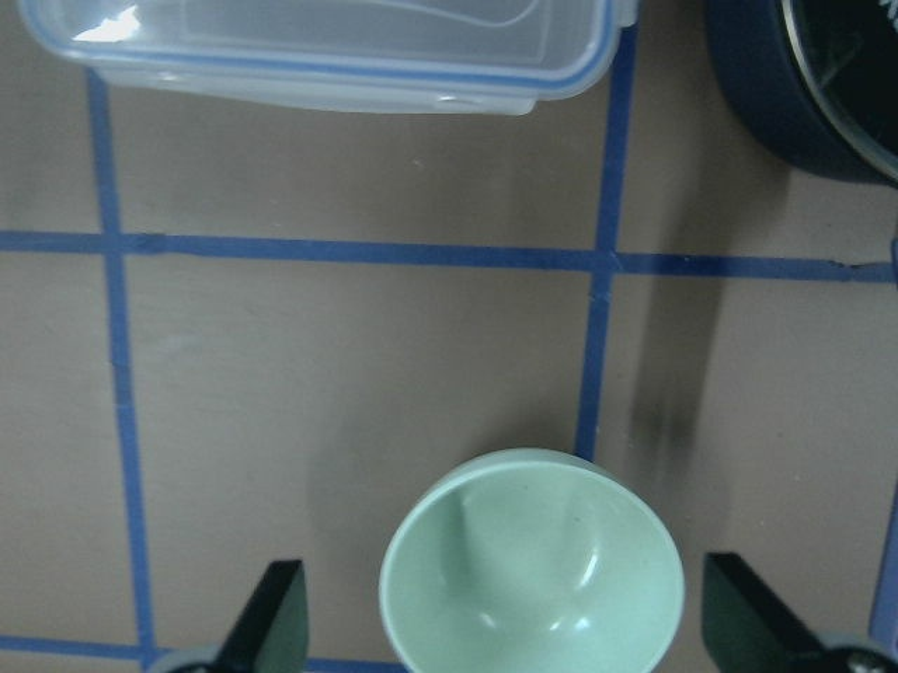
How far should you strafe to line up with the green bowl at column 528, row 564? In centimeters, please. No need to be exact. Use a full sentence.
To line the gripper up with the green bowl at column 528, row 564, it needs to move 3cm to the right.
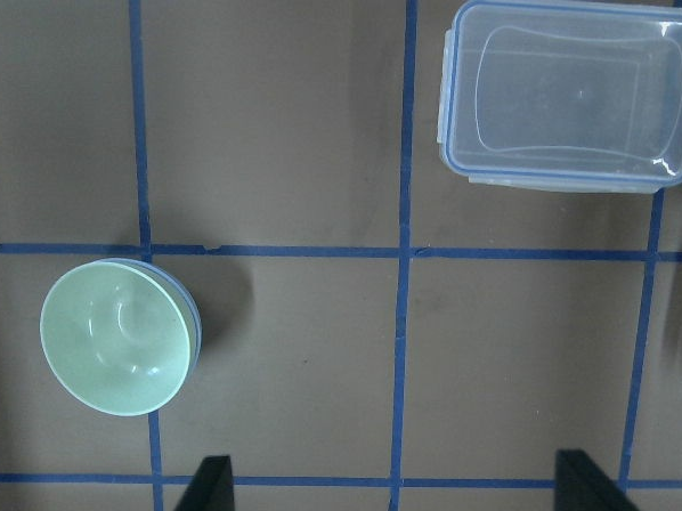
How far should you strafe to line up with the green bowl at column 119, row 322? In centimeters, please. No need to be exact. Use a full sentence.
To line the gripper up with the green bowl at column 119, row 322, it needs to move 23cm to the left.
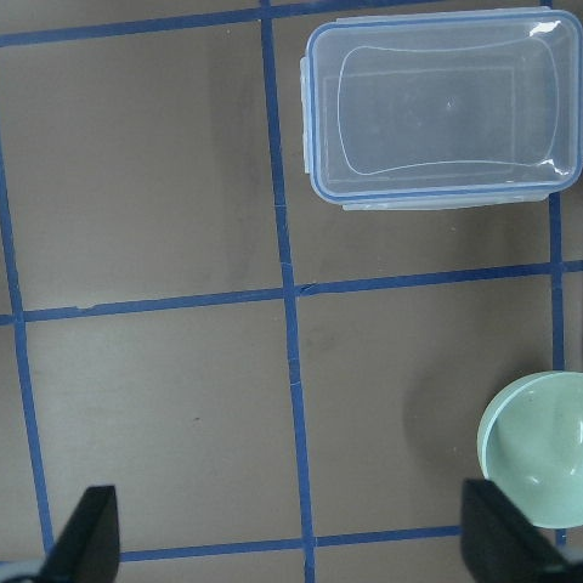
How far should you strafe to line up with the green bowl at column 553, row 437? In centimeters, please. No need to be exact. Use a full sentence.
To line the gripper up with the green bowl at column 553, row 437, it needs to move 27cm to the right.
